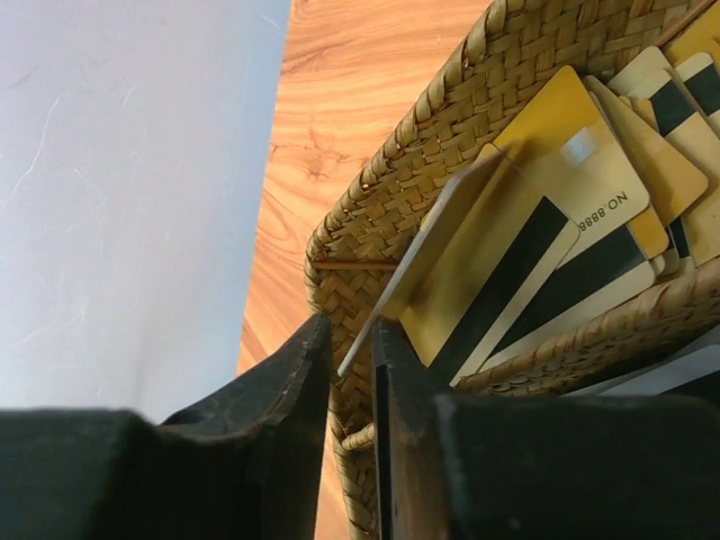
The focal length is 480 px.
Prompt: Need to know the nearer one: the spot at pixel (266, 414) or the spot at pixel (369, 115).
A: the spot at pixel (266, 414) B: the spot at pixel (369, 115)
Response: A

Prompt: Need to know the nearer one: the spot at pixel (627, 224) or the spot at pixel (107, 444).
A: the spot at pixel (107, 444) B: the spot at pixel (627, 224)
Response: A

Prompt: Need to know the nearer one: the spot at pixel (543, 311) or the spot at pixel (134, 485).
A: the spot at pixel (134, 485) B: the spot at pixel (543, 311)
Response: A

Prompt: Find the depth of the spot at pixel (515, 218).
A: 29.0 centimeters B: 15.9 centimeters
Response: B

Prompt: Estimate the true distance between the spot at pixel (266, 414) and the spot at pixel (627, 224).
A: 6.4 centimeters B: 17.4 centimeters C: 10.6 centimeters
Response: C

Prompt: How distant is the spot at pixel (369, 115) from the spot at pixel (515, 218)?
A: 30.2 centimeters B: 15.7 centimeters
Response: B

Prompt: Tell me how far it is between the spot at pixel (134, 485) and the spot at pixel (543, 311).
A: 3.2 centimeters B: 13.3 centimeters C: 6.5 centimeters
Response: B

